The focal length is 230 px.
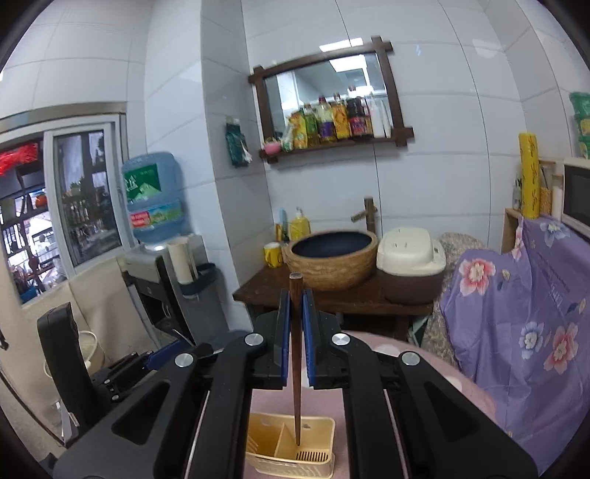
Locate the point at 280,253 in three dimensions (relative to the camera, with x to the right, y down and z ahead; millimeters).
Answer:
(-78, 79, 1160)

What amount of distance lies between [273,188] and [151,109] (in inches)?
33.80

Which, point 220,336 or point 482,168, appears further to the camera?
point 220,336

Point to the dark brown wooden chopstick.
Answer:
(296, 354)

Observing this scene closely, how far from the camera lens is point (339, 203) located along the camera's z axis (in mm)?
1115

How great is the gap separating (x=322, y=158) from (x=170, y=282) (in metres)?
0.899

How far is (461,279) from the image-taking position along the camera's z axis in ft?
1.908

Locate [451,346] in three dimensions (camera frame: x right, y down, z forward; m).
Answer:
(0.510, 0.357, 0.548)

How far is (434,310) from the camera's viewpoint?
61.3 cm

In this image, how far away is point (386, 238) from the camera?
0.732 meters

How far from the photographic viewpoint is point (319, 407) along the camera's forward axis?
37.1 cm

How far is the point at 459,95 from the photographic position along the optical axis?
0.694m

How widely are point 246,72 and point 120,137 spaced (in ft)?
2.544

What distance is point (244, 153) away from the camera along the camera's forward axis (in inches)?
37.19

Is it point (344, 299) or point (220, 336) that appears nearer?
point (344, 299)

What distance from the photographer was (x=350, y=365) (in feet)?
0.218

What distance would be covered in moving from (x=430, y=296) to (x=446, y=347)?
201 millimetres

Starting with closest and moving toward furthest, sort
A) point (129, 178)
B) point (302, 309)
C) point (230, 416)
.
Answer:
point (230, 416)
point (302, 309)
point (129, 178)
